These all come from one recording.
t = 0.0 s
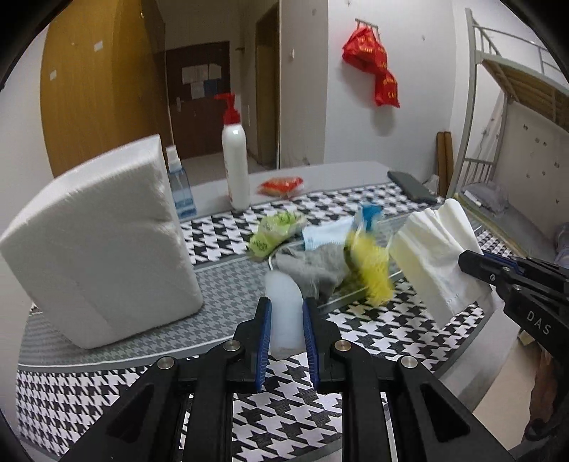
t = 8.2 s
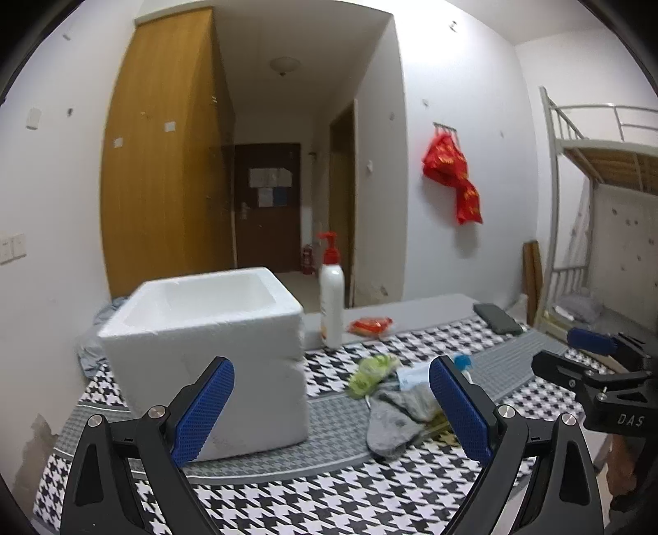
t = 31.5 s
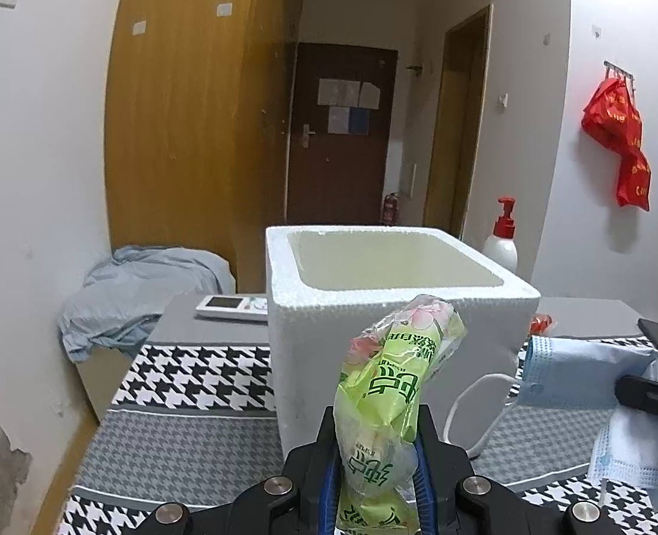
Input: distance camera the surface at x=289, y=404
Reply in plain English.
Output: About 20.6 cm from the camera.
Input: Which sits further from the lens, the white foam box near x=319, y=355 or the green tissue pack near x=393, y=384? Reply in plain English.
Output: Farther: the white foam box
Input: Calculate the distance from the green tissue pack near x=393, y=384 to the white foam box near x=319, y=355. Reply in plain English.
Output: Looks like 10.9 cm.
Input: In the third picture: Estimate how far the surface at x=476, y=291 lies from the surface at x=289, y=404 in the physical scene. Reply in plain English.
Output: Close to 13.4 cm.
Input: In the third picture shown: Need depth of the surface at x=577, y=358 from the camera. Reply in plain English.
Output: About 15.6 cm from the camera.
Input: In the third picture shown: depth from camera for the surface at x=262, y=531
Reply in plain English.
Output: 5.9 cm.
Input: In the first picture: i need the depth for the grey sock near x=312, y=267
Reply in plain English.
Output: About 22.3 cm.
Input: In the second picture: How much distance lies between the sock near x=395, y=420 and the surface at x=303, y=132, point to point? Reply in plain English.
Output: Approximately 410.5 cm.
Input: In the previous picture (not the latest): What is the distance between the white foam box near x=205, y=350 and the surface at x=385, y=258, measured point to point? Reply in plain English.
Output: My estimate is 164.8 cm.
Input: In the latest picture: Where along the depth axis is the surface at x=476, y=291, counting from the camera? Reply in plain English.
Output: Somewhere near 21.3 cm.
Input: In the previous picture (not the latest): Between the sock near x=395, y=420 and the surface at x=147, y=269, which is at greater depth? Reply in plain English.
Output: The more distant is the surface at x=147, y=269.
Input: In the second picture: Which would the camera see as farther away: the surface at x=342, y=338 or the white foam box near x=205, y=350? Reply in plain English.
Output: That would be the surface at x=342, y=338.
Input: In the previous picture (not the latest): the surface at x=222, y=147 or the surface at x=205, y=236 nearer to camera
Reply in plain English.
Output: I'd say the surface at x=205, y=236.
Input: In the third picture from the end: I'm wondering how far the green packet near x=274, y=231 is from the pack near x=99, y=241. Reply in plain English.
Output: The distance is about 19.2 cm.
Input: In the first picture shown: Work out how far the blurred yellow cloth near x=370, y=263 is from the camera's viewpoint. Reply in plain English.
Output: Maybe 20.4 cm.
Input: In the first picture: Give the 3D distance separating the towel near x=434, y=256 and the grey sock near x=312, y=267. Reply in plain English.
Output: Roughly 12.3 cm.
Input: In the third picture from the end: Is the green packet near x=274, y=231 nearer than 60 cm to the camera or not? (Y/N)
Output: Y
